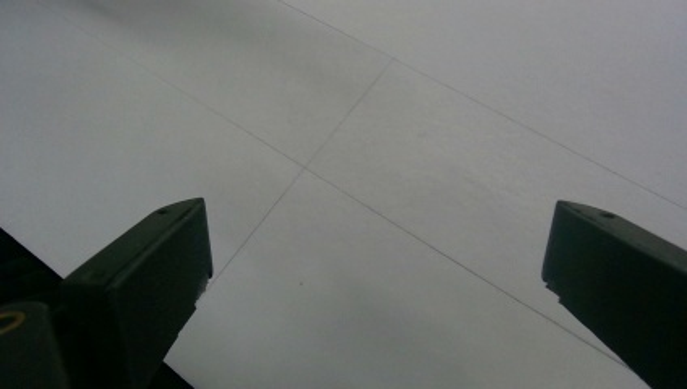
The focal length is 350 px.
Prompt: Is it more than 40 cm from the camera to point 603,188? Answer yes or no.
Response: no

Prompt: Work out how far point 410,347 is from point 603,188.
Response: Close to 13.7 cm.

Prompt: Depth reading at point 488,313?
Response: It's 16.2 cm away.

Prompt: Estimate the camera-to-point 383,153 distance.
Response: The depth is 19.3 cm.

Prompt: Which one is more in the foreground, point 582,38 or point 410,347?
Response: Point 410,347, by the look of it.

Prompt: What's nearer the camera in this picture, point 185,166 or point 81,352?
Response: Should be point 81,352.

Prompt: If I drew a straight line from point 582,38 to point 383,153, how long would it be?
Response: Straight line: 16.4 cm.

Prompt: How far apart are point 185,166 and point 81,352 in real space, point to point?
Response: Best guess: 14.2 cm.

